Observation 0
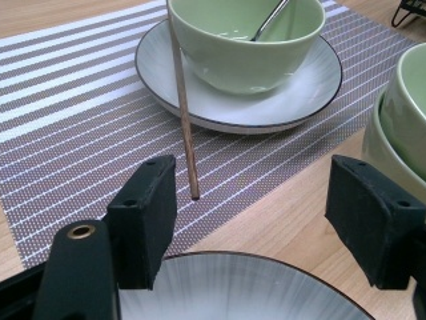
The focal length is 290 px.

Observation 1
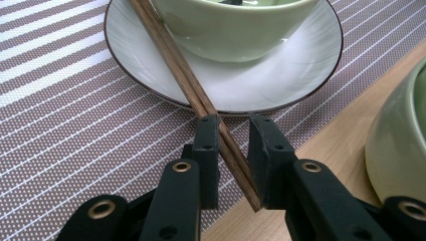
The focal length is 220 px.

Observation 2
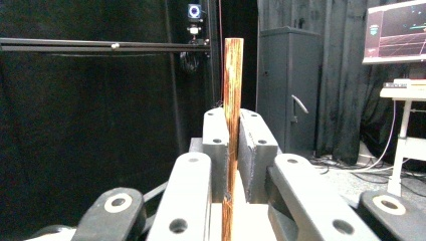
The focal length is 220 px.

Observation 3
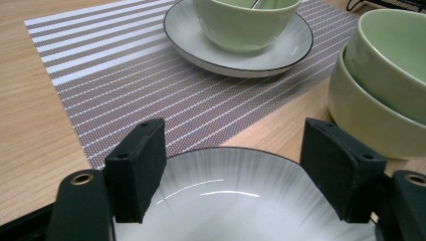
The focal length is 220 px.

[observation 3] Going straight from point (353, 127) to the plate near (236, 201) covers 11.4 cm.
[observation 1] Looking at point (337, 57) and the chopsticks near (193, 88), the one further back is point (337, 57).
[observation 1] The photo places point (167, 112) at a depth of 16.0 cm.
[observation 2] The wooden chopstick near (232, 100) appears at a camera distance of 9.4 cm.
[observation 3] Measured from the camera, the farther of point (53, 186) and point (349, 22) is point (349, 22).
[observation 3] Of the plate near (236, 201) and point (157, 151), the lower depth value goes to point (157, 151).
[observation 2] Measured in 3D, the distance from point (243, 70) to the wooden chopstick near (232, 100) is 134.7 cm.
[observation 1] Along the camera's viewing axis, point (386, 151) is 10.7 cm out.
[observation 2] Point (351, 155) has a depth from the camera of 186.3 cm.
